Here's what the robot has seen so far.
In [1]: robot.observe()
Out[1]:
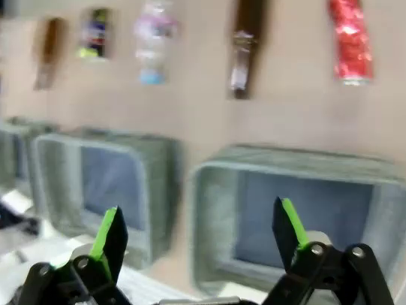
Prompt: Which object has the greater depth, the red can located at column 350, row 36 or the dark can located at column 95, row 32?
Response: the dark can

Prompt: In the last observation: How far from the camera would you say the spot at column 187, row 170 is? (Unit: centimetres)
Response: about 45.6 centimeters

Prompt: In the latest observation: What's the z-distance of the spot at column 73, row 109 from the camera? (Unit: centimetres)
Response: about 56.3 centimeters

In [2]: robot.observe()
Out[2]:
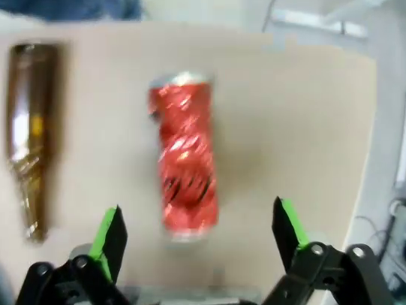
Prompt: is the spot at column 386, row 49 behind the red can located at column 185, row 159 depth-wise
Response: yes

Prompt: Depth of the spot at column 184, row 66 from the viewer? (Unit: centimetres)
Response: about 23.2 centimeters

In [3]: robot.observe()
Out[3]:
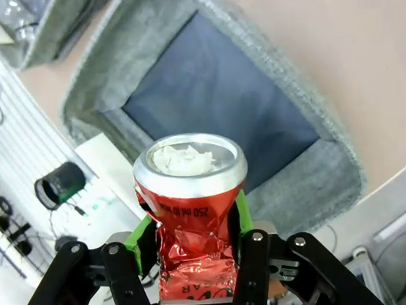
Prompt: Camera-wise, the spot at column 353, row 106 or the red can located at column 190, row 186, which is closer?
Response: the red can located at column 190, row 186

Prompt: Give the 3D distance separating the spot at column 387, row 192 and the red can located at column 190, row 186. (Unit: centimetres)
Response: about 126.0 centimeters

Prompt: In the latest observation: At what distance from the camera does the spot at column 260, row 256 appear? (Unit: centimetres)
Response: about 9.4 centimeters

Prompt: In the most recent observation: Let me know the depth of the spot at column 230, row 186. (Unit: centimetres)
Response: about 10.9 centimeters

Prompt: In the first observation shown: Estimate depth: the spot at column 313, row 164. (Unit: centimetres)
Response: about 30.8 centimeters

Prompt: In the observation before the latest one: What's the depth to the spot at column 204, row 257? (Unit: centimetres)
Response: about 26.4 centimeters

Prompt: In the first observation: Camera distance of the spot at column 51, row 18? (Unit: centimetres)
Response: about 53.2 centimeters

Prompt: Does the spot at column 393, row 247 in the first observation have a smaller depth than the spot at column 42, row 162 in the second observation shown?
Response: no

